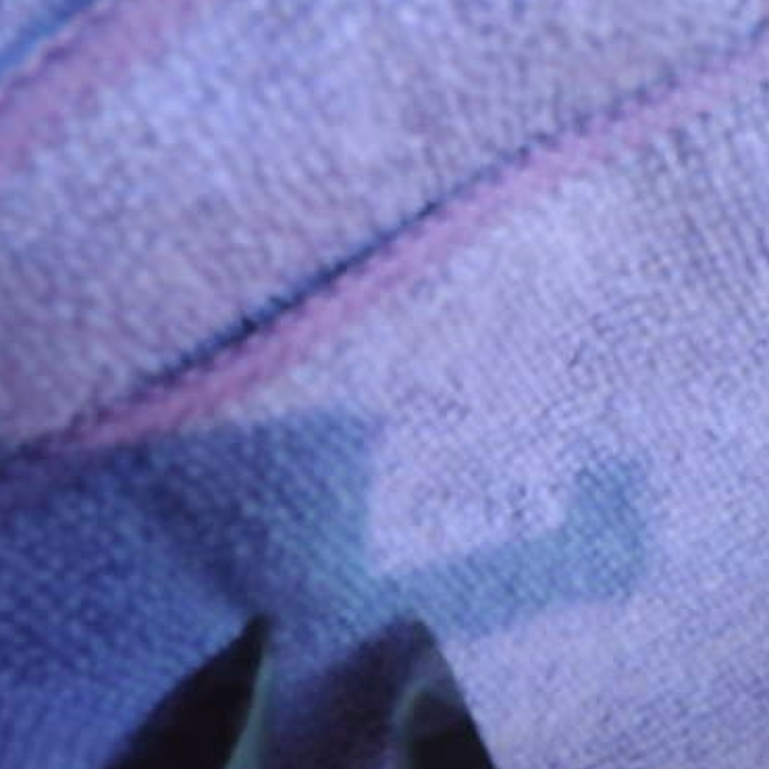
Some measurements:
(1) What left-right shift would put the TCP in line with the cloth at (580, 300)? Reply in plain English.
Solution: About 2.6 cm right.
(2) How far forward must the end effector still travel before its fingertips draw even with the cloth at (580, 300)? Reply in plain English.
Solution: Still 2.9 cm.
